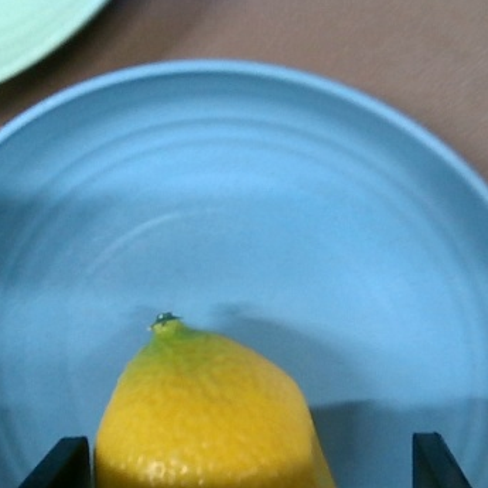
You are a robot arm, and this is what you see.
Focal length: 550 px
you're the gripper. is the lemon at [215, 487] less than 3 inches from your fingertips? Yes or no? yes
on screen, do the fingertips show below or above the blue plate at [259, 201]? below
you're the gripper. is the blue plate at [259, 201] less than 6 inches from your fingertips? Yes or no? yes
